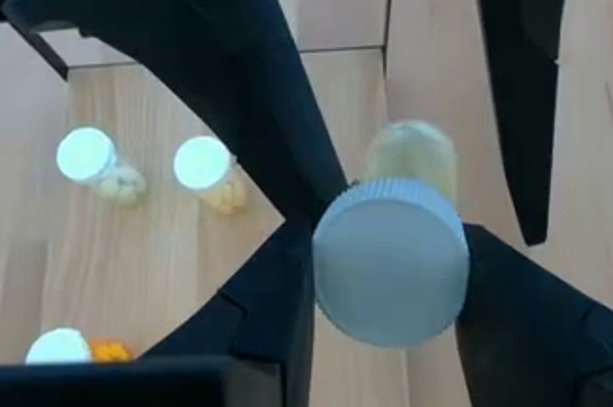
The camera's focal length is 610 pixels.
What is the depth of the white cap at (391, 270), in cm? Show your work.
Actual size ≈ 2.8 cm
Edges: (391, 179), (391, 345)
Apparent size = 345 − 179 = 166 px
Depth = focal length × actual size ÷ apparent size = 610 × 2.8 ÷ 166 = 10.3 cm
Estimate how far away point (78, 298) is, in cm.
33.6
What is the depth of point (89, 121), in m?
0.375
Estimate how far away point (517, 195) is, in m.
0.116
